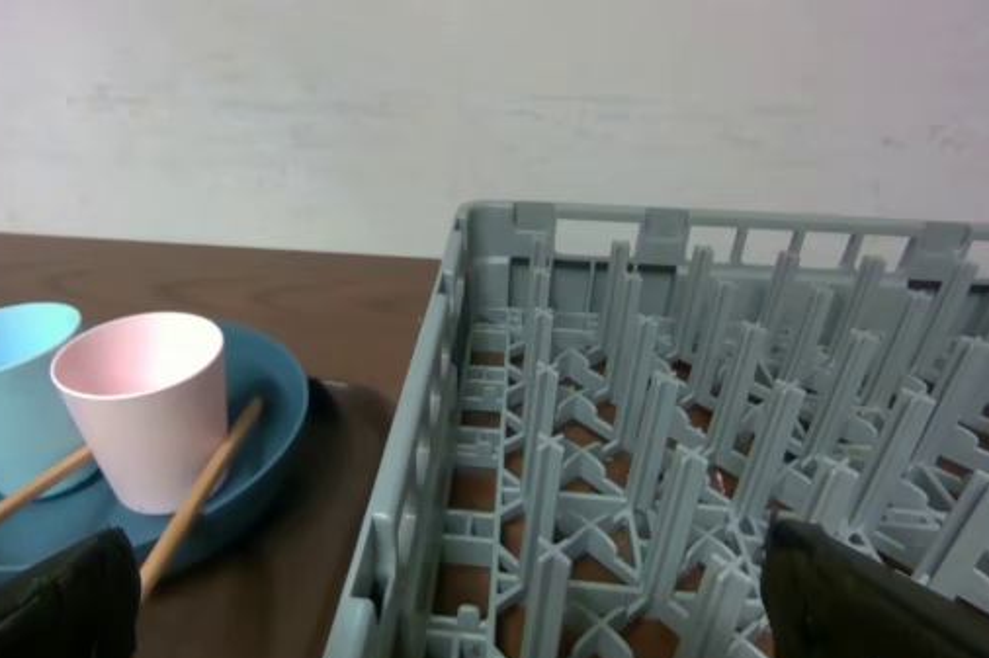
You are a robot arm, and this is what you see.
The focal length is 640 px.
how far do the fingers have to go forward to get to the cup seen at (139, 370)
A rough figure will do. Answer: 22 cm
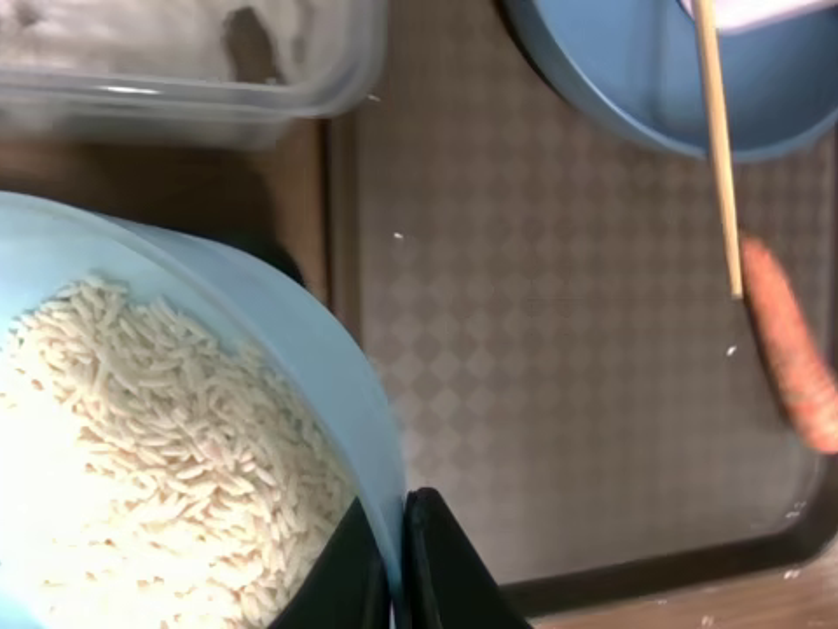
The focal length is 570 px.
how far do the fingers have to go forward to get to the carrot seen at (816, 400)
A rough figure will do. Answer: 17 cm
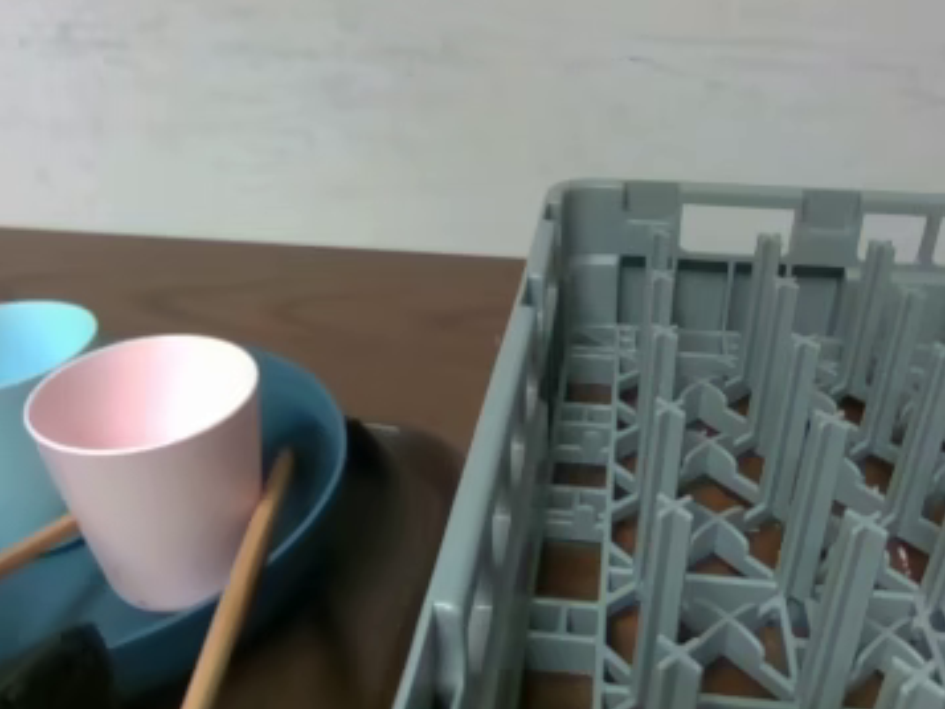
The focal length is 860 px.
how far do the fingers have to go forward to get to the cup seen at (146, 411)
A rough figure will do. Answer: 22 cm
